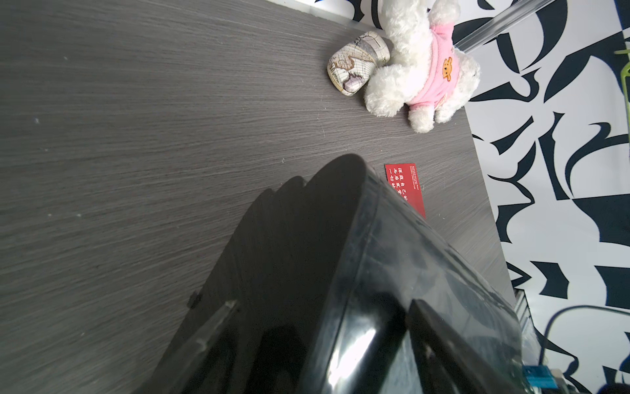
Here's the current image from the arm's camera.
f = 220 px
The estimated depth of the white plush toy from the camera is 15.9 in.
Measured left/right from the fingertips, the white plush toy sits 7.9 in to the right.
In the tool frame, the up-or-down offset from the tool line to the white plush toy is 3.1 in up.
